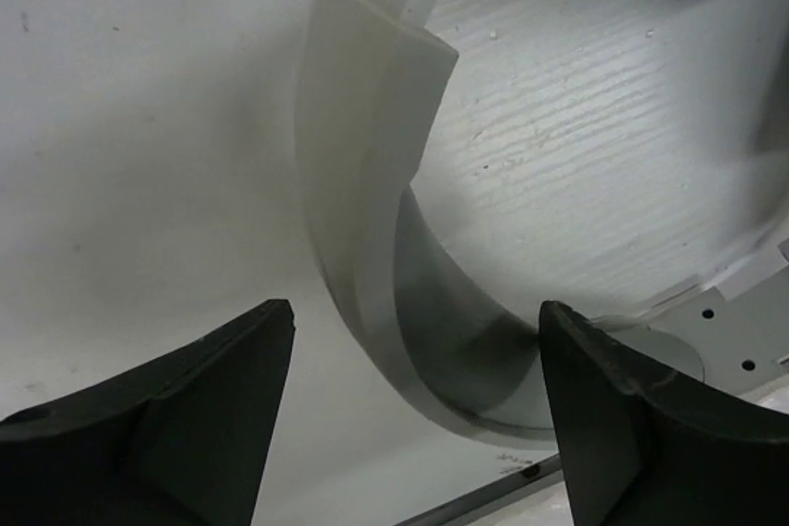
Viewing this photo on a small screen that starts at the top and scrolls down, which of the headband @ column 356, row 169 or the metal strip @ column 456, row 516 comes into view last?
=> the metal strip
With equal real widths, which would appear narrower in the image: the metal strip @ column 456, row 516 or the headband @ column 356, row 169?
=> the metal strip
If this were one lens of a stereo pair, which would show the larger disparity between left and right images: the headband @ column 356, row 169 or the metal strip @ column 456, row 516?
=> the headband
